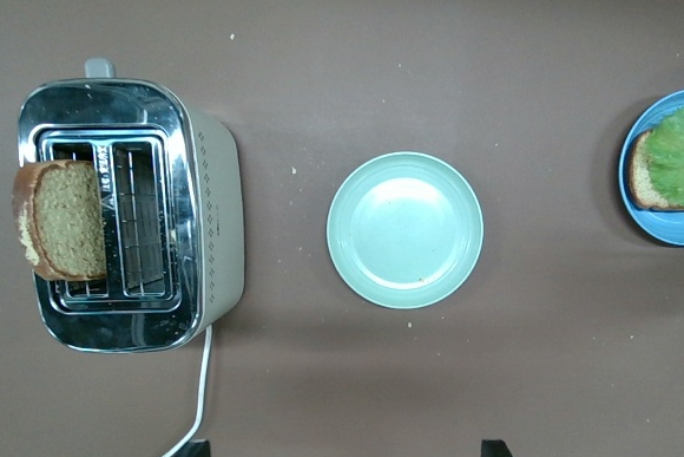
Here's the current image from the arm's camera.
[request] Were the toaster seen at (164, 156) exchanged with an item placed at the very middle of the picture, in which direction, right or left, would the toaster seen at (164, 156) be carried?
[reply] right
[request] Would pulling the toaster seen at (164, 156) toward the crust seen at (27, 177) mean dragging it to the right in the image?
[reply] no
